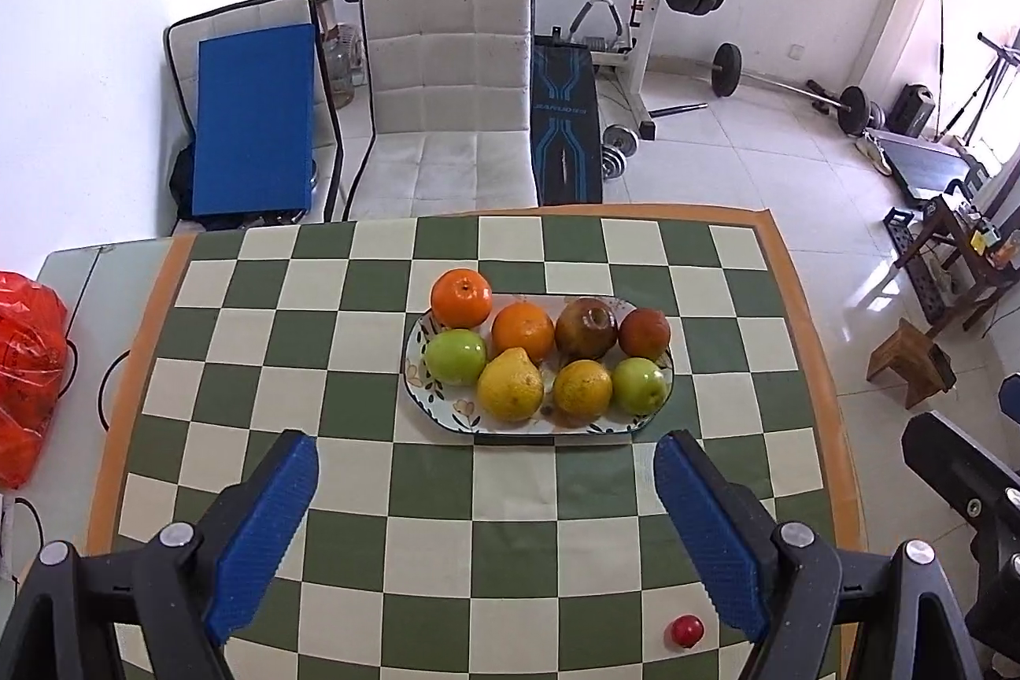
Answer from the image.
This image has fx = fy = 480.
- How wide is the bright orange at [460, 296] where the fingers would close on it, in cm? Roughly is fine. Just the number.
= 6
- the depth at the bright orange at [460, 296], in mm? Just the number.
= 473
